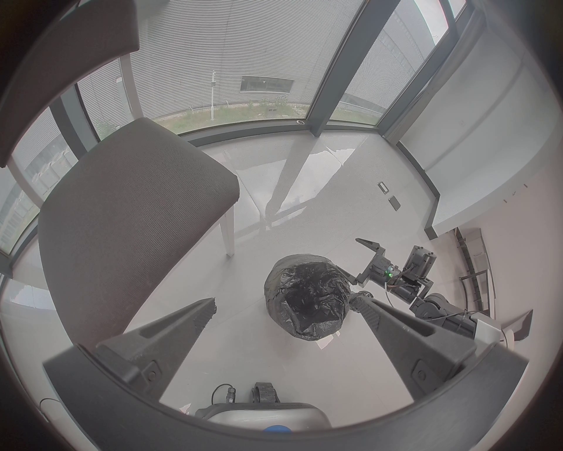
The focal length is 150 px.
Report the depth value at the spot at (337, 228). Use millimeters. 818 mm
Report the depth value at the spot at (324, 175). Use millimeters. 971 mm
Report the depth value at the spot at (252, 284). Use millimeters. 581 mm
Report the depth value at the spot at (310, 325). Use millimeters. 362 mm
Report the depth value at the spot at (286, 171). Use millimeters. 883 mm
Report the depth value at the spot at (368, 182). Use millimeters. 1115 mm
